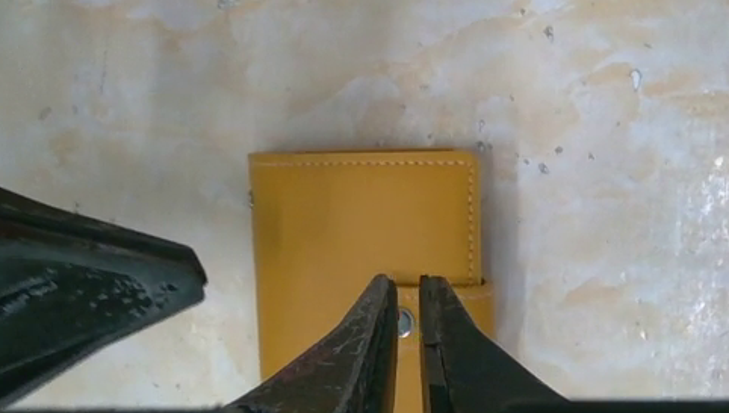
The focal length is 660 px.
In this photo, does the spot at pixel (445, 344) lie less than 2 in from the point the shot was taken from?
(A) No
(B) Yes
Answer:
(A)
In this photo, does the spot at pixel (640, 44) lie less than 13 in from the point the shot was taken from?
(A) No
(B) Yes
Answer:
(B)
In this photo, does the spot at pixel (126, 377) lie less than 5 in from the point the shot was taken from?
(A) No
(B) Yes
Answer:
(A)
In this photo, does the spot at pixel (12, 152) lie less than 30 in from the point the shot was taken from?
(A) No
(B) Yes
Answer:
(B)
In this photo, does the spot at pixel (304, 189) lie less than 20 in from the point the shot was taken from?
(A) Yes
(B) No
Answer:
(A)
